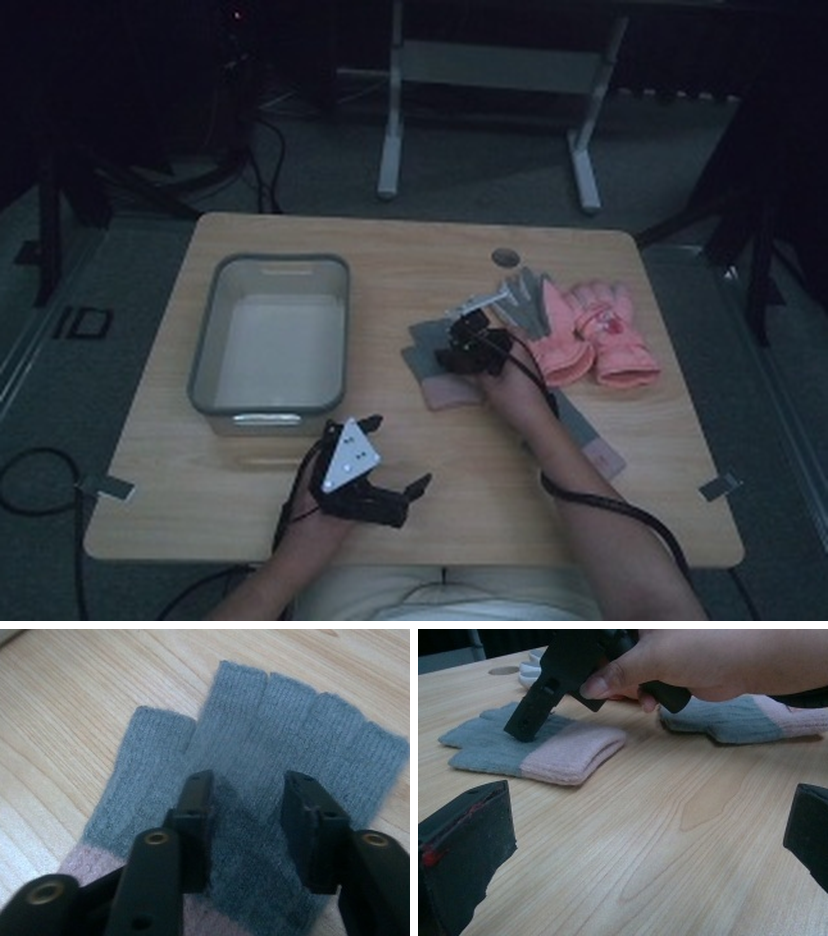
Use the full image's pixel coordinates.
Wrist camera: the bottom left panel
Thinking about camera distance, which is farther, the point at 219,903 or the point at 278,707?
the point at 278,707

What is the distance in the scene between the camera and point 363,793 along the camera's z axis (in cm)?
10.9

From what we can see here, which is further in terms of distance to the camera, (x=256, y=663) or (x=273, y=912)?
(x=256, y=663)

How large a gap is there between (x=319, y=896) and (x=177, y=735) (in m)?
0.078

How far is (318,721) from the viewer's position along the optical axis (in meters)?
0.112

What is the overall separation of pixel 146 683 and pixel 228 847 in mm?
94

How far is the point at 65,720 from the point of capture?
0.136m

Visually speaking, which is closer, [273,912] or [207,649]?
[273,912]

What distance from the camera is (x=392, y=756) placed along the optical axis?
0.387 ft

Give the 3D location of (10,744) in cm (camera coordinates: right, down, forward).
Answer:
(-8.9, -1.7, 13.2)

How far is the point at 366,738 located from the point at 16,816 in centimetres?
15.4

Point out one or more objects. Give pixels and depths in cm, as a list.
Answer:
- grey fingerless knit glove (296, 725): 11.0 cm

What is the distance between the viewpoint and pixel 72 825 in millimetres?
117

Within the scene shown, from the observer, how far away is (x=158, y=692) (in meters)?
0.139

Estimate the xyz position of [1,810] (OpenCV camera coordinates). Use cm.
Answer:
(-8.5, 1.2, 12.1)

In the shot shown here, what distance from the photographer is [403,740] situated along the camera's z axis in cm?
12.2

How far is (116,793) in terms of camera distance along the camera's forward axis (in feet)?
0.360

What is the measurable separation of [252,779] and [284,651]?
0.086m
